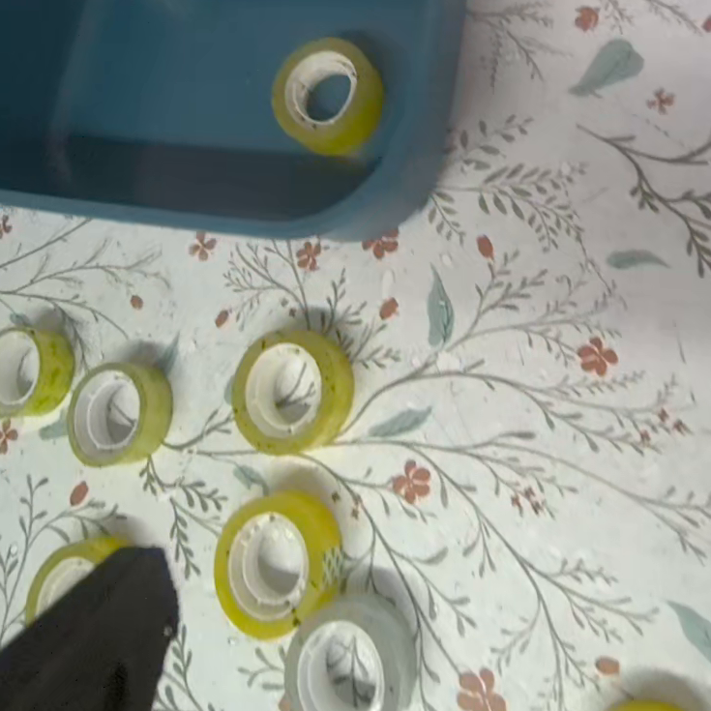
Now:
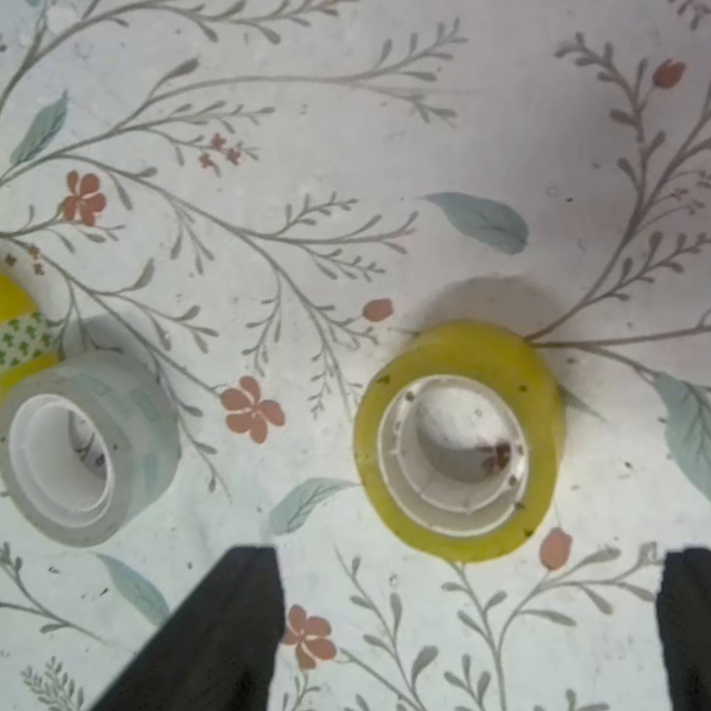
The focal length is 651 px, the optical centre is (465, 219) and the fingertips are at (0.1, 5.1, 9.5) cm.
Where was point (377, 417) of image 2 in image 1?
out of view
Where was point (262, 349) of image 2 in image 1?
[507, 654]
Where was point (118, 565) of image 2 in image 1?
out of view
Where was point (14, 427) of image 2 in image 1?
[313, 636]
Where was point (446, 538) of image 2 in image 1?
out of view
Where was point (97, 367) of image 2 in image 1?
[380, 612]
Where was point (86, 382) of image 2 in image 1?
[379, 624]
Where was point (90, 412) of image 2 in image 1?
[380, 653]
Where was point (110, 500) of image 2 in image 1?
out of view
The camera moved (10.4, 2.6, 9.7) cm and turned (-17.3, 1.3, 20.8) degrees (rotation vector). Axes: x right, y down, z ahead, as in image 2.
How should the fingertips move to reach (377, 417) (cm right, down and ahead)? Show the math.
Same point in image 1: out of view, so can't triangulate
Estimated depth ≈ 15.0 cm
Right of the camera ≈ -2.0 cm
Down from the camera ≈ 4.3 cm
From the fingertips = (right, down, depth) − fingertips = (-2.0, 4.3, 15.0) − (0.1, 5.1, 9.5) = (-2.1, -0.8, 5.5) cm
Is that point where the fingertips would close? no
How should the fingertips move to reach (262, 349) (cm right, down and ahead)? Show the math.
Same point in image 1: (507, 654)
Lens distortion: small
Corrected for the turn = (507, 654) rotated by (17.3, -1.3, -20.8) degrees = (587, 381)
Shift in x = 587 − 262 = 325 px
Pixels from centre = 587 − 465 = 122 px
Depth = (focal length × move right − pixels from centre × move ahead) ÷ shift = (651 × 10.4 − 122 × 9.7) ÷ 325 = (6770.4 − 1183.4) ÷ 325 = 5587 ÷ 325 = 17.2 cm
Right of the camera ≈ -5.4 cm
Down from the camera ≈ 3.2 cm
From the fingertips = (right, down, depth) − fingertips = (-5.4, 3.2, 17.2) − (0.1, 5.1, 9.5) = (-5.5, -1.9, 7.7) cm
Is that point where the fingertips would close? no
